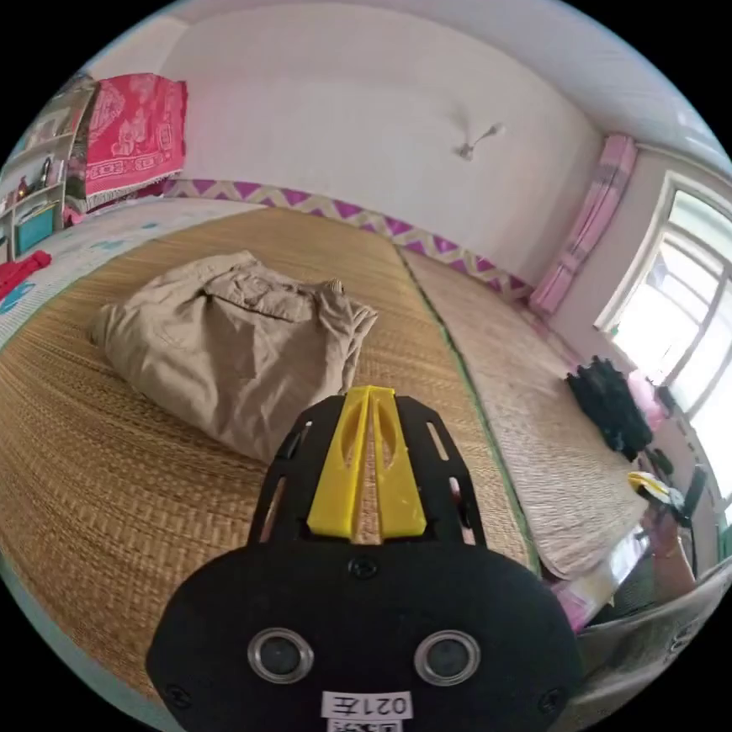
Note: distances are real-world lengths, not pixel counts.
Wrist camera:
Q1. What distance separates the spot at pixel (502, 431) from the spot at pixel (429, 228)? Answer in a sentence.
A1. Measured point to point, the spot at pixel (502, 431) and the spot at pixel (429, 228) are 271.3 centimetres apart.

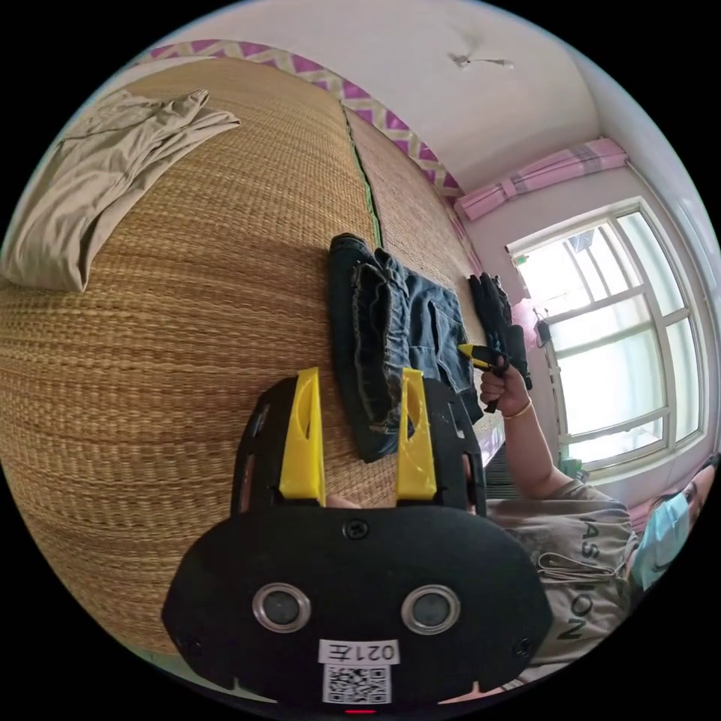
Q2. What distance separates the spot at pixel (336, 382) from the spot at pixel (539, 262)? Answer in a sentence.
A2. Measured point to point, the spot at pixel (336, 382) and the spot at pixel (539, 262) are 325.2 centimetres apart.

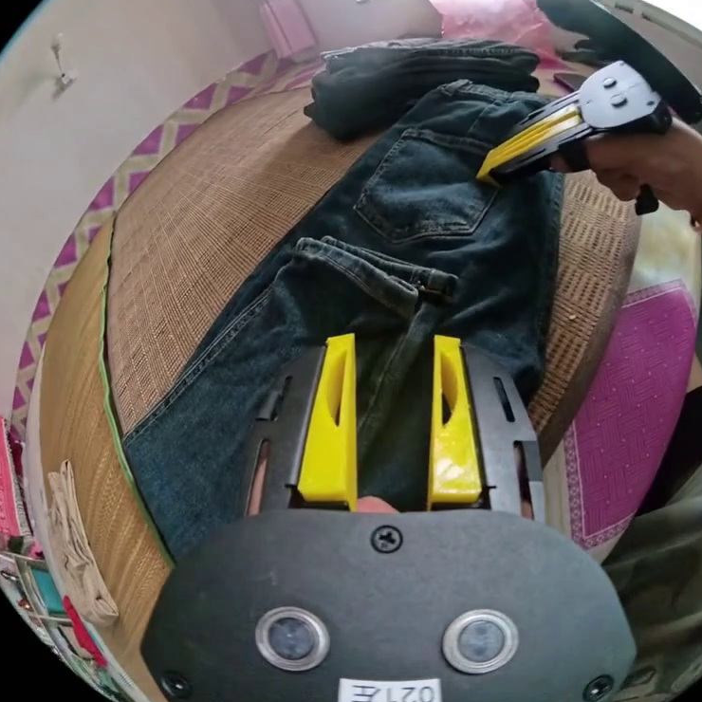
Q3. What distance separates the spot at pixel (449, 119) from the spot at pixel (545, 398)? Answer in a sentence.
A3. Measured point to point, the spot at pixel (449, 119) and the spot at pixel (545, 398) are 56.1 centimetres apart.

